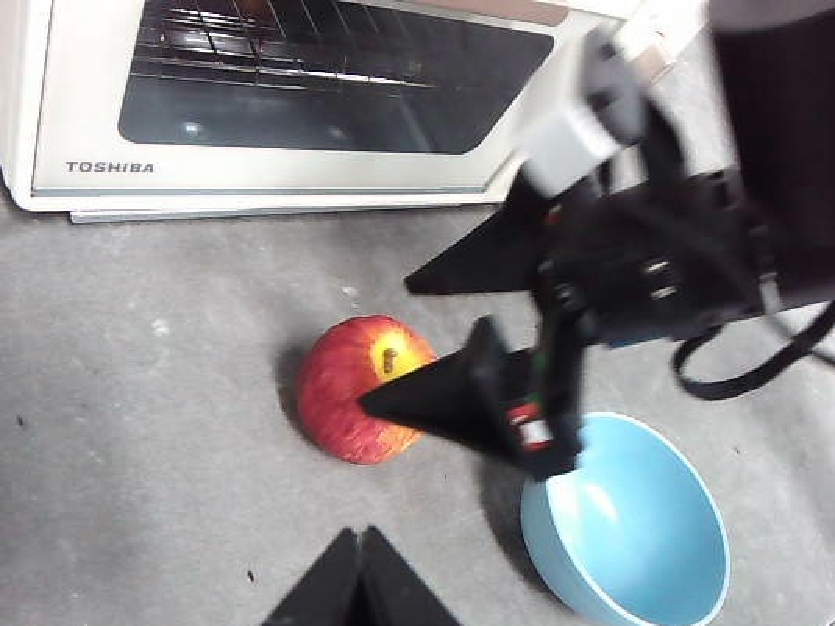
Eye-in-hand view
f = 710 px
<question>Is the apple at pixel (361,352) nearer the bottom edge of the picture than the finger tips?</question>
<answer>no</answer>
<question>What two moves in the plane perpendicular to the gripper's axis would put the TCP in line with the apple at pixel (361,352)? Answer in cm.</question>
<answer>0.1 cm left, 4.0 cm down</answer>
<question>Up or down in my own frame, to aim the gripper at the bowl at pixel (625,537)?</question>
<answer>down</answer>
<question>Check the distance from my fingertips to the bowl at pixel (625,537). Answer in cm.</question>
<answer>34.8 cm</answer>
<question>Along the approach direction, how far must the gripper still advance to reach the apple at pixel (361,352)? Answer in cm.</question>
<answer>22.5 cm</answer>
